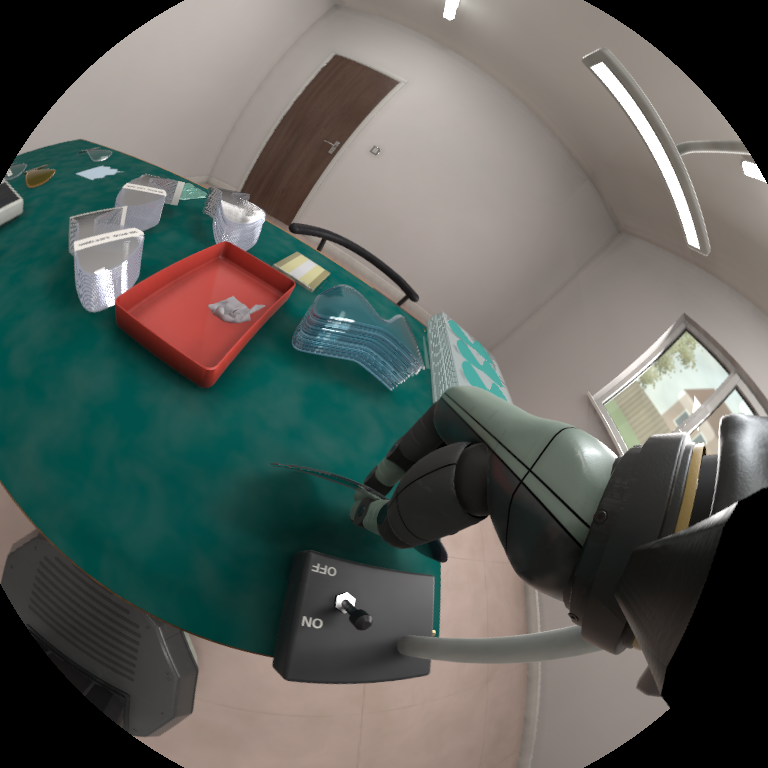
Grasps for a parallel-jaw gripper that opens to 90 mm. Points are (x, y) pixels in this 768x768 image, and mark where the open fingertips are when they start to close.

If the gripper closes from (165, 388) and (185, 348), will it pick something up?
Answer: Yes

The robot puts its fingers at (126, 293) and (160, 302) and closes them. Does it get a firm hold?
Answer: Yes

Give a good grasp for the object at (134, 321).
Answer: [[142, 369], [162, 334]]

